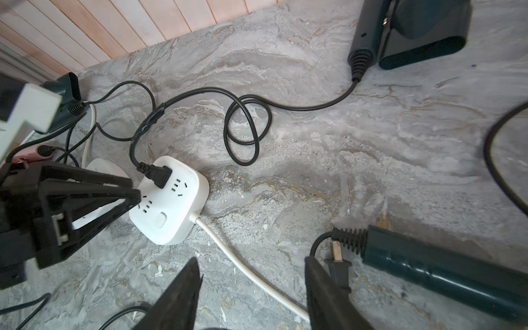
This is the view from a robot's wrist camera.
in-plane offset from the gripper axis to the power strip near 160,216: 0.123 m left / 0.078 m down
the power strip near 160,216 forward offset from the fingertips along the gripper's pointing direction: 0.124 m
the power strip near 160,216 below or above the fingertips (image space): above
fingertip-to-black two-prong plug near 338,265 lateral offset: 0.078 m right
